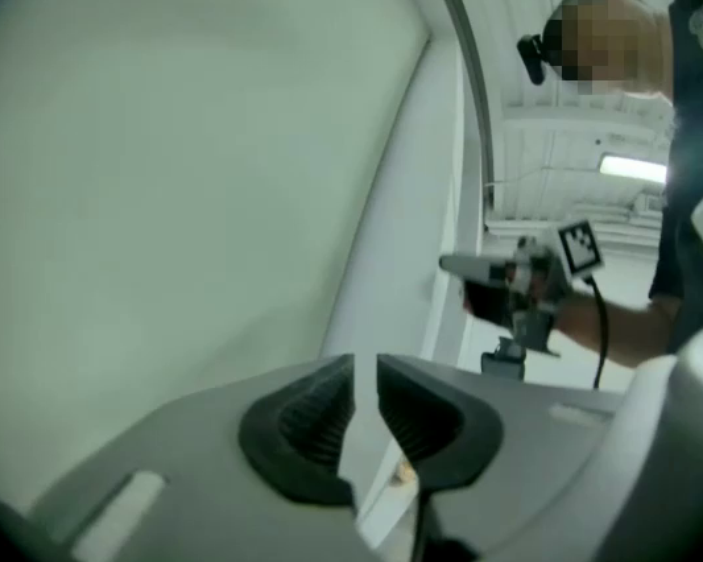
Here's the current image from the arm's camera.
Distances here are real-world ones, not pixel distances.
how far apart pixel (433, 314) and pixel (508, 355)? Around 1.330 m.
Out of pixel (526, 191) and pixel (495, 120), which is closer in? Pixel (495, 120), it seems.
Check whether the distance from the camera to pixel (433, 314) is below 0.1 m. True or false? false
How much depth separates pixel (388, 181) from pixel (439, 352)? 0.552 m.
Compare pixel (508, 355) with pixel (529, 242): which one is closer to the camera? Pretty sure it's pixel (529, 242).
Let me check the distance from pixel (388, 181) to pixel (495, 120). 1.441 m or so.
